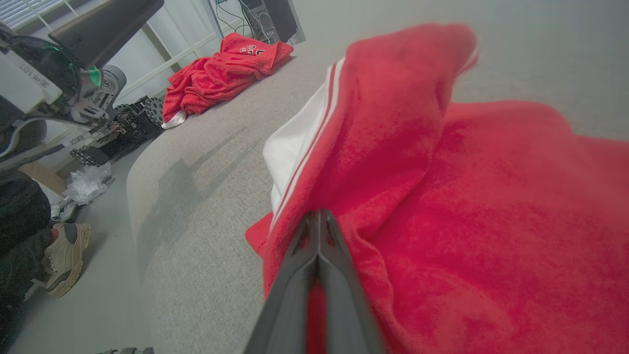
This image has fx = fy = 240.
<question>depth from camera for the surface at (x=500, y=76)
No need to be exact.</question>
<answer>18 centimetres.</answer>
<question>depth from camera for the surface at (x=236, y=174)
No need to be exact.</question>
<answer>23 centimetres.</answer>
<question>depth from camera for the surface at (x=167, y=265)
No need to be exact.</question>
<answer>20 centimetres.</answer>
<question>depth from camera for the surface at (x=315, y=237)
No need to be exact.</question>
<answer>8 centimetres.</answer>
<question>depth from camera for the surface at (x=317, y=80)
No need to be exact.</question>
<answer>30 centimetres.</answer>
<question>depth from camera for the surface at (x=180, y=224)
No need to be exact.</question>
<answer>23 centimetres.</answer>
